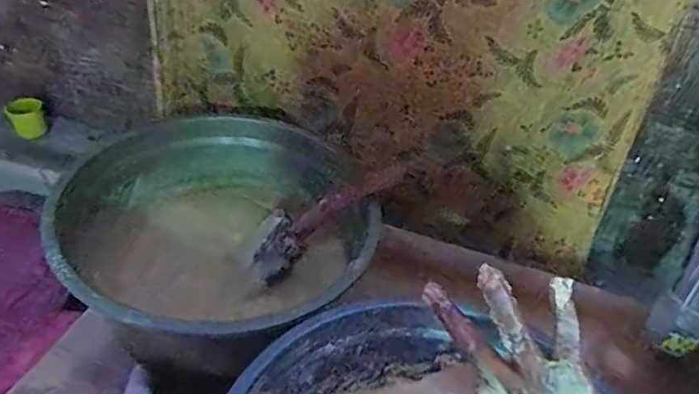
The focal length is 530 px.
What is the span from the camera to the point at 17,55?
131.6 centimetres

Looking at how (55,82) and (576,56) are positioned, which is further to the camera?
(55,82)

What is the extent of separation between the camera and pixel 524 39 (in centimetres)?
74.6

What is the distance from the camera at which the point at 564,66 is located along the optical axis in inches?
30.14

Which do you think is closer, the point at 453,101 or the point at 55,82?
the point at 453,101

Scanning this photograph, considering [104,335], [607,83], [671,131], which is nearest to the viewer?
[104,335]

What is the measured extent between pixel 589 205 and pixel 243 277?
0.572 metres

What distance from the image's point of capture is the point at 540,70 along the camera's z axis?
0.772 meters

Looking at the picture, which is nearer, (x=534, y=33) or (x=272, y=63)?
(x=534, y=33)

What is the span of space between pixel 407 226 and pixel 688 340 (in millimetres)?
456

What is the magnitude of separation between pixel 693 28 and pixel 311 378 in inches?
28.22

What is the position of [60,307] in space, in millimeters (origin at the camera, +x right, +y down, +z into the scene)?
(-543, 209, 976)

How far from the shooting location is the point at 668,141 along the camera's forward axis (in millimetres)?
887

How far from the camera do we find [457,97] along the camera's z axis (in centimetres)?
83.2

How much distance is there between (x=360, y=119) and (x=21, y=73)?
0.980 metres

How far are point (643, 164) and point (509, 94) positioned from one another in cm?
31.9

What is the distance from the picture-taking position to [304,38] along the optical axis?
2.789 feet

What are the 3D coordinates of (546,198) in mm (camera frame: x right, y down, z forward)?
(326, 3, 877)

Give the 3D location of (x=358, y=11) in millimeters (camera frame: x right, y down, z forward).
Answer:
(12, -275, 802)

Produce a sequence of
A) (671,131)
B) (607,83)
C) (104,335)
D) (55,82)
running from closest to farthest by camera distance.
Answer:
(104,335) < (607,83) < (671,131) < (55,82)

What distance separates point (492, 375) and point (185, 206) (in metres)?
0.617

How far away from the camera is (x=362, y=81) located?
86.3 cm

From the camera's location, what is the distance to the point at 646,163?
0.926 m
